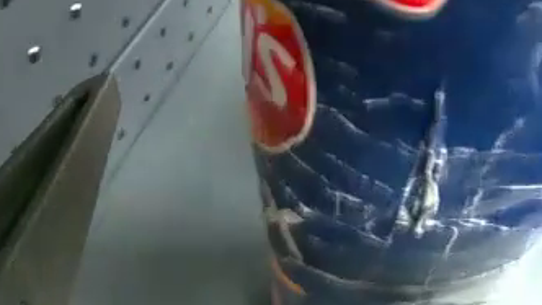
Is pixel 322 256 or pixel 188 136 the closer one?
pixel 322 256

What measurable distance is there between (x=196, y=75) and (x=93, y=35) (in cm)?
8.6

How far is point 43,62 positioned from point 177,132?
3.47 inches

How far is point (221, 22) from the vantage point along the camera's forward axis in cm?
33.3

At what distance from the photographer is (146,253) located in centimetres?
23.3

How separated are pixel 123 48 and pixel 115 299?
0.109 meters

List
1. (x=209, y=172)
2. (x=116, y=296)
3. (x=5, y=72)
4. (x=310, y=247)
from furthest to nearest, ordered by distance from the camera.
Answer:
(x=209, y=172), (x=116, y=296), (x=5, y=72), (x=310, y=247)

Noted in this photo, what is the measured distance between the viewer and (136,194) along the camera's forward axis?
250mm

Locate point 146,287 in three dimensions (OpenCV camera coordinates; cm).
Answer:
(-5.1, 5.5, 22.5)

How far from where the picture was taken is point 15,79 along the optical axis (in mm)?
185

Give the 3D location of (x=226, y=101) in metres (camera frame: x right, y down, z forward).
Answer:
(-0.024, -0.027, 0.286)

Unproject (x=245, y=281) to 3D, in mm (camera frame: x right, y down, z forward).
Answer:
(-10, 53, 226)

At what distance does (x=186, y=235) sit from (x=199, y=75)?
99mm

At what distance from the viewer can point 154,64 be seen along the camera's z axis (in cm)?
27.0

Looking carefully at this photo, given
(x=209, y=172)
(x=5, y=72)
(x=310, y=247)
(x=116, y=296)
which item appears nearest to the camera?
(x=310, y=247)

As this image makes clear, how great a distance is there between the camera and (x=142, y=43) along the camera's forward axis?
10.03 inches

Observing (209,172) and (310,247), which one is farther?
(209,172)

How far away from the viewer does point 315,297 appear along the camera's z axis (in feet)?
0.404

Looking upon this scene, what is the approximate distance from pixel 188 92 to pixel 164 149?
40 mm

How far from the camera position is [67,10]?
0.200m

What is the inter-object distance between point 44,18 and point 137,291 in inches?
4.41

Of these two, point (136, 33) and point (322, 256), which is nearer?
point (322, 256)

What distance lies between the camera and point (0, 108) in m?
0.182
